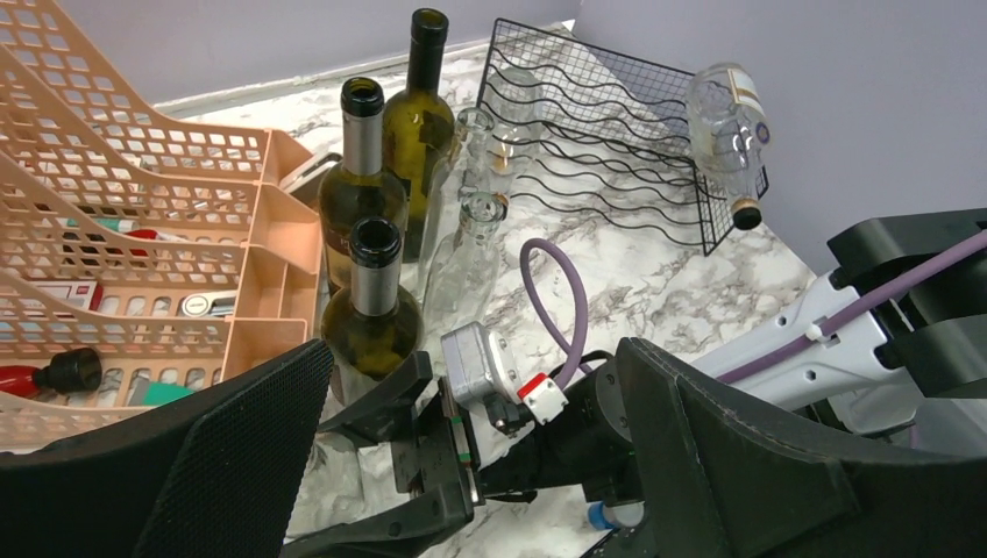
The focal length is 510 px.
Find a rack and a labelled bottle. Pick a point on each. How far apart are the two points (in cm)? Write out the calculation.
Rack: pixel (608, 105), depth ≈ 87.2 cm
Labelled bottle: pixel (361, 192), depth ≈ 39.4 cm
Difference across the image ≈ 38.2 cm
Depth difference = 87.2 − 39.4 = 47.8 cm
Total distance = √(difference across the image² + depth difference²) = √(38.2² + 47.8²) = 61.2 cm
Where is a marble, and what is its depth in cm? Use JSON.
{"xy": [676, 297], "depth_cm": 67.9}
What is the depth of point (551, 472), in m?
0.34
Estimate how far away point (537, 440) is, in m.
0.34
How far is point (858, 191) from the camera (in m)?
0.72
